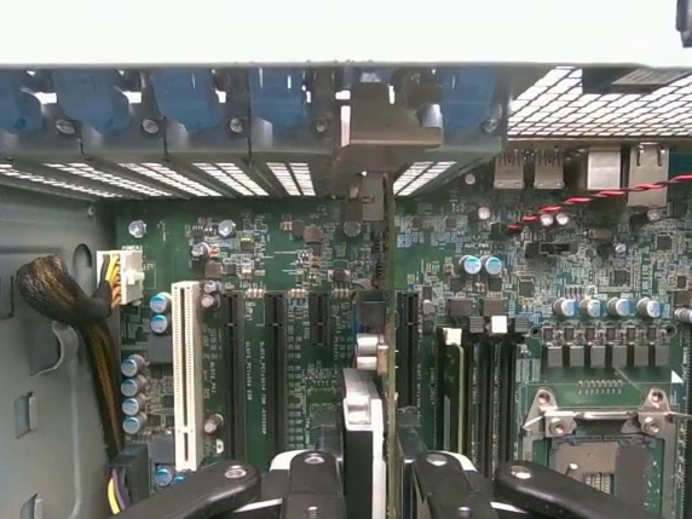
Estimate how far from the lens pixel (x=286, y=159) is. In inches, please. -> approx. 4.9 in
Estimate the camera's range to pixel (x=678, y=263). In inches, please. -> approx. 9.1 in
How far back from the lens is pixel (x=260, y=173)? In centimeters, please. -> approx. 14.9 cm
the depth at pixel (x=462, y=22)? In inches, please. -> approx. 2.9 in
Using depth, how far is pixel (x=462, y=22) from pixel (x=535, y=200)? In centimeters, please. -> approx. 16.6 cm
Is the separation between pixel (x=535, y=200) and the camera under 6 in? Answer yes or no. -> no
